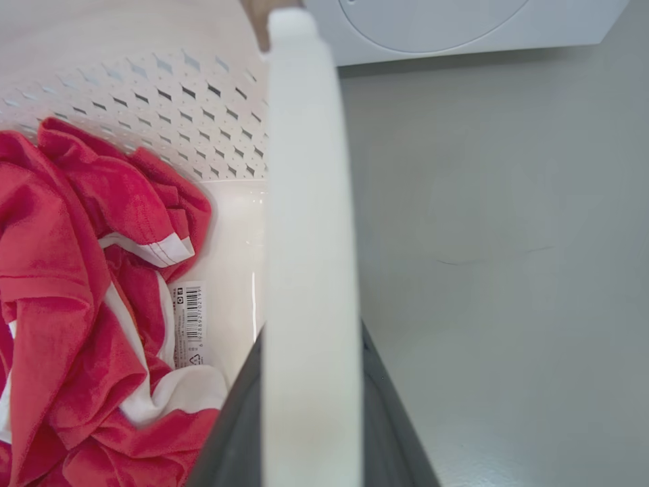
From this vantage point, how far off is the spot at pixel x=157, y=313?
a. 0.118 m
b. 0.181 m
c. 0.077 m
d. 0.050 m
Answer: b
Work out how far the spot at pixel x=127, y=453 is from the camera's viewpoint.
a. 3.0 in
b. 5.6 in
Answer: b
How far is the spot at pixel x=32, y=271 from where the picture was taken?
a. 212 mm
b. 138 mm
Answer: b
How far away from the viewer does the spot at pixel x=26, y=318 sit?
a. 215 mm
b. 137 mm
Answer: b
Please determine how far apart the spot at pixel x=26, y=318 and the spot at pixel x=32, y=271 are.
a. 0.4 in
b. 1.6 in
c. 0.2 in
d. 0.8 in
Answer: d
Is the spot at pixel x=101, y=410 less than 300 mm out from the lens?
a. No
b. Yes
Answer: b
